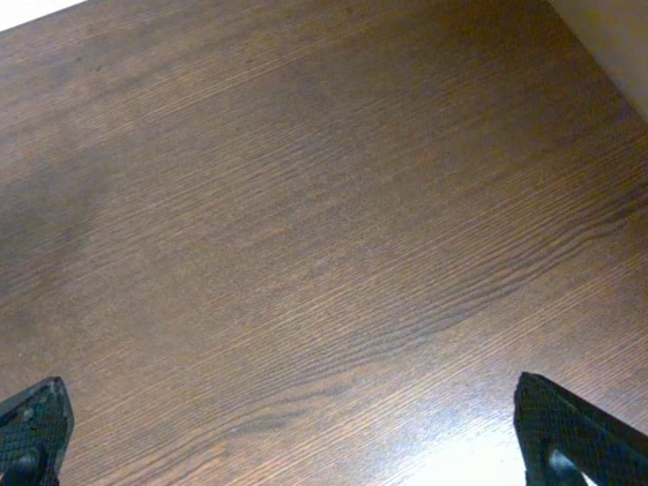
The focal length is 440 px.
(1) depth of the point at [43, 274]
1. 545 mm 2. 192 mm 3. 324 mm
Solution: 3. 324 mm
(2) How far off is the point at [178, 239] from whoever took this picture?
1. 197 mm 2. 612 mm 3. 348 mm 4. 1079 mm
Solution: 3. 348 mm
(3) What is the depth value of the point at [382, 126]?
1. 1489 mm 2. 777 mm 3. 405 mm 4. 2853 mm
Solution: 3. 405 mm
(4) what's the real distance the point at [178, 239] to the point at [424, 95]
1. 183 mm 2. 263 mm
Solution: 2. 263 mm
(5) Can you tell how far the point at [424, 95] is from the camera?
1. 1851 mm 2. 422 mm 3. 3878 mm 4. 883 mm
Solution: 2. 422 mm
